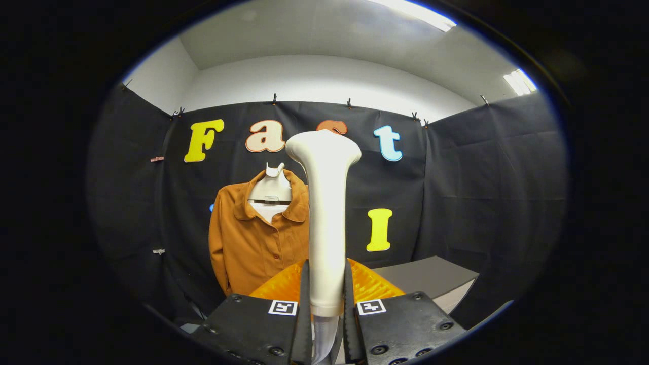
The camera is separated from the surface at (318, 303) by 9.6 cm.
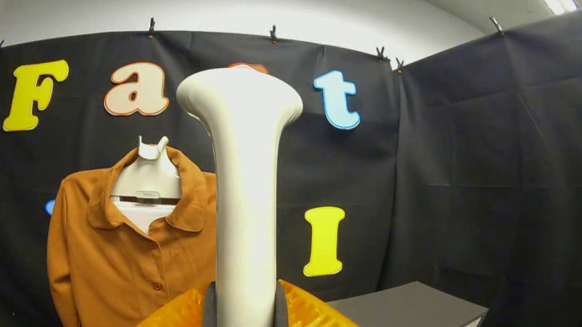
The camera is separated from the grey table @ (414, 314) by 50.9 cm.
